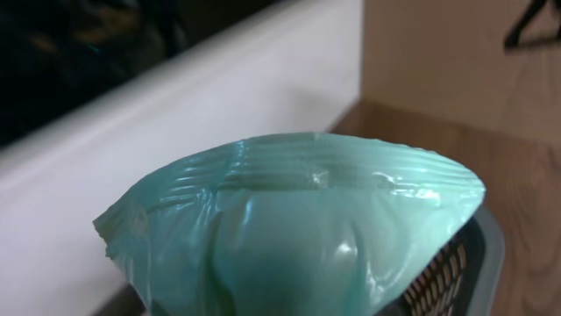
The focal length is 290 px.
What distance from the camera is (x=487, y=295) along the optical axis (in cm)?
24.3

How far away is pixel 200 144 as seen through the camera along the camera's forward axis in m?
0.51

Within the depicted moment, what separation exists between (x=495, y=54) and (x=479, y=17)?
0.10 metres

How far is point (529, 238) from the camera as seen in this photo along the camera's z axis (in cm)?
54.4

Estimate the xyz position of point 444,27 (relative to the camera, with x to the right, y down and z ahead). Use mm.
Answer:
(399, -321, 692)

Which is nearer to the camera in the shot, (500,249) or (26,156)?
(500,249)

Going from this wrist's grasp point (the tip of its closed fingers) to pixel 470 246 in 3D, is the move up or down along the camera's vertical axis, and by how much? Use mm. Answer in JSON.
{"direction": "down", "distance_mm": 57}

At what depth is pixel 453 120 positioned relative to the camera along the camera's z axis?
2.678 feet

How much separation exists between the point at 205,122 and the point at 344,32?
513 millimetres

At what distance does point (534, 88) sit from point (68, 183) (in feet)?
3.07

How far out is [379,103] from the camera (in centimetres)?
92.7

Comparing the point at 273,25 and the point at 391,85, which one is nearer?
the point at 273,25

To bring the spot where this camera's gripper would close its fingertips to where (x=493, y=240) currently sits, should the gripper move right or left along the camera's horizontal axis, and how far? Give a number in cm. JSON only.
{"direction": "right", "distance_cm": 20.5}

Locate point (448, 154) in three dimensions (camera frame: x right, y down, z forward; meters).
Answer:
(0.425, -0.009, 0.725)

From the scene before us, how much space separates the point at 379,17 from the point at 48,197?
0.81 meters

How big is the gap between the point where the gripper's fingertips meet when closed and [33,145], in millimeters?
363

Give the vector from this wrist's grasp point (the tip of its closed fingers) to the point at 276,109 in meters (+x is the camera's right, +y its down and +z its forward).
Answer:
(-0.013, -0.149, 0.574)

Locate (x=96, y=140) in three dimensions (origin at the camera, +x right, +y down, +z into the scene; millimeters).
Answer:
(-239, -23, 363)

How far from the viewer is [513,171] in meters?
0.66

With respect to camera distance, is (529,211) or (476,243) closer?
(476,243)

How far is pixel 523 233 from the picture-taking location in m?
0.55

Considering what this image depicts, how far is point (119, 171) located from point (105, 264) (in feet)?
0.51

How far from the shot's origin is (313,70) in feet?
2.42

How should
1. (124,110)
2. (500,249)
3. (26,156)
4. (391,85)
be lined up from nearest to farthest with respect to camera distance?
(500,249) → (26,156) → (124,110) → (391,85)

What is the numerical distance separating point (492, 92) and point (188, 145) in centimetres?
75.0

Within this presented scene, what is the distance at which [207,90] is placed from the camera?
1.588 ft

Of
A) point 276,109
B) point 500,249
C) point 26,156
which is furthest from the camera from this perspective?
point 276,109
